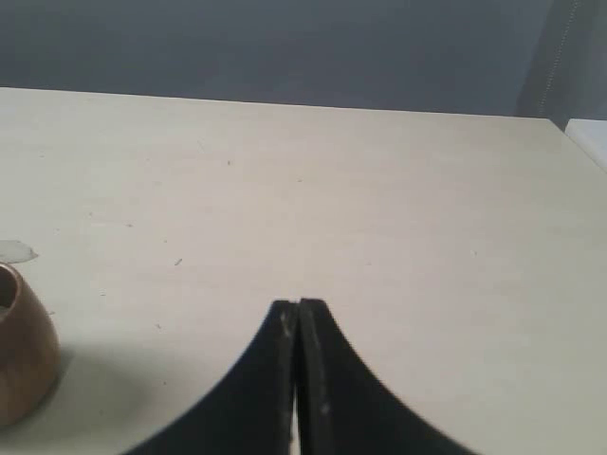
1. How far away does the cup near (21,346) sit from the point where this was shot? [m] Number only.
0.244
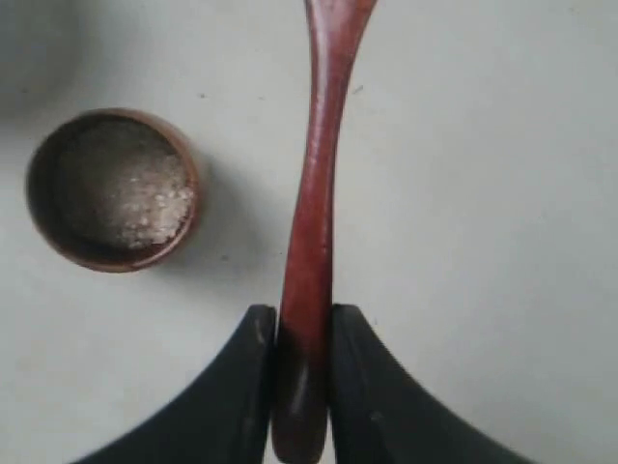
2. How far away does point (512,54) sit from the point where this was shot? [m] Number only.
0.322
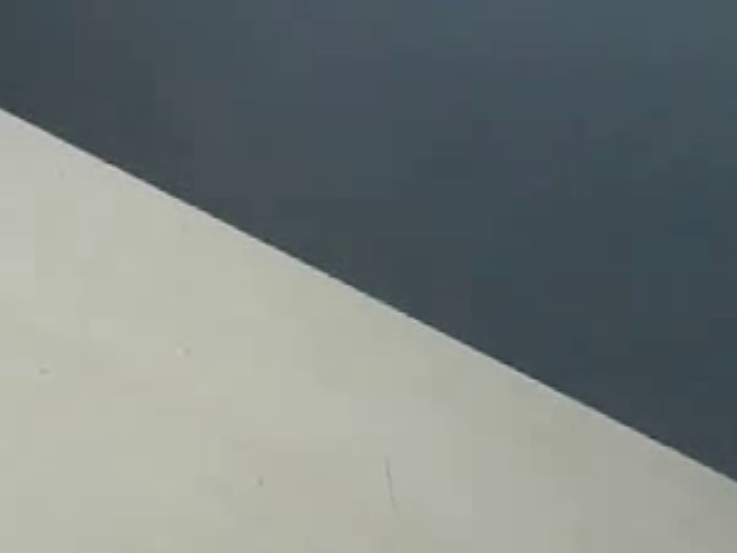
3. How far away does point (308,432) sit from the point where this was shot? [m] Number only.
0.579
